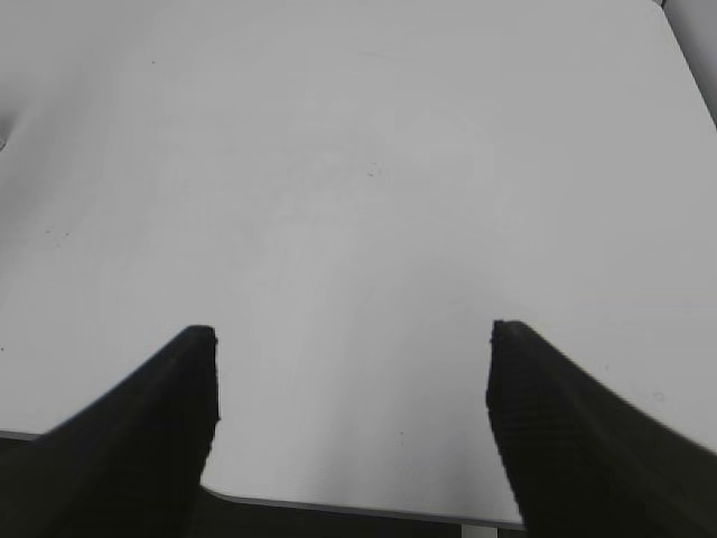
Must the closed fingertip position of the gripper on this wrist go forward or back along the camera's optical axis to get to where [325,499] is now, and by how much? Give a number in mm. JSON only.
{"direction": "forward", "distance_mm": 204}

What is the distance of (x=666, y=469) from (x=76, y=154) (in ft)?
1.711

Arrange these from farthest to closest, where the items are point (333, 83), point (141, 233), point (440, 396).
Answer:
point (333, 83)
point (141, 233)
point (440, 396)

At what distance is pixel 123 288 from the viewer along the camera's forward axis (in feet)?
1.335

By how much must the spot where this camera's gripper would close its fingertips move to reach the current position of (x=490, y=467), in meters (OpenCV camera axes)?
(0.080, 0.108, 0.217)

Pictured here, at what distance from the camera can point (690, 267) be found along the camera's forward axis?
0.431 m

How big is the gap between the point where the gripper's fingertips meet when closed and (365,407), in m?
0.249

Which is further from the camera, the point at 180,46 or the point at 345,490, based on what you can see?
the point at 180,46

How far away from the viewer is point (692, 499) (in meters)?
0.061

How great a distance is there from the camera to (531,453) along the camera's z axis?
99mm

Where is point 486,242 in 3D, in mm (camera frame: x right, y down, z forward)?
(101, -5, 440)

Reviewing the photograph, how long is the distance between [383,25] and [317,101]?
0.149 m

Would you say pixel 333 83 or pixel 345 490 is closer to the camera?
pixel 345 490

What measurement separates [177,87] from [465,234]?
0.321m

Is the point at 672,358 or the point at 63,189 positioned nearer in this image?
the point at 672,358

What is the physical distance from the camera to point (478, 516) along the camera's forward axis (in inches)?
12.68

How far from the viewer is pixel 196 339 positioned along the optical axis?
0.353 feet

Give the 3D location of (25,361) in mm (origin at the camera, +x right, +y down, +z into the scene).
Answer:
(-225, 76, 372)

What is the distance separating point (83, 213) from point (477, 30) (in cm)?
44.7

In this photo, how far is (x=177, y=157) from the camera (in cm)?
48.9

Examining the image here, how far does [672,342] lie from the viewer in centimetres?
39.2

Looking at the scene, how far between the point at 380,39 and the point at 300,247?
0.953ft

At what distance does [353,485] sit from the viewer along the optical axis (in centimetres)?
33.0

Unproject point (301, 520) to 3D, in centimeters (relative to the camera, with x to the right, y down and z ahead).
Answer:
(-3.5, 16.0, 32.6)

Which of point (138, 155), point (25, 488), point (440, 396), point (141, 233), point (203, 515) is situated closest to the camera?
point (25, 488)

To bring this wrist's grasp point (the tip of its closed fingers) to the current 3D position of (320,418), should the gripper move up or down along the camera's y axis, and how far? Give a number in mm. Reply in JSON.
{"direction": "down", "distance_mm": 83}

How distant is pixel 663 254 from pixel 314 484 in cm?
31.8
